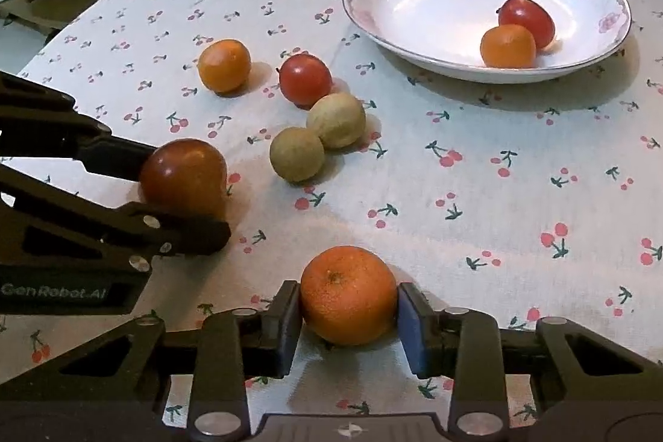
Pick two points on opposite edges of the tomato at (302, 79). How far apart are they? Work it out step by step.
Physical span ≈ 2.8 cm
Edges: (283, 95), (324, 63)
Apparent span = √((324 - 283)² + (95 - 63)²) = 52 px
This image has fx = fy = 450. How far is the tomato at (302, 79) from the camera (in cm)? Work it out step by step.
Depth = focal length × physical span / apparent span = 450 × 2.8 / 52 = 24.2 cm
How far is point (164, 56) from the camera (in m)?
0.300
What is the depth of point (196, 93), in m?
0.269
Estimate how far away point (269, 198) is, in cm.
21.1
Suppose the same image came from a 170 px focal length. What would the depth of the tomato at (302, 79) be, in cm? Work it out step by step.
Depth = focal length × physical span / apparent span = 170 × 2.8 / 52 = 9.2 cm
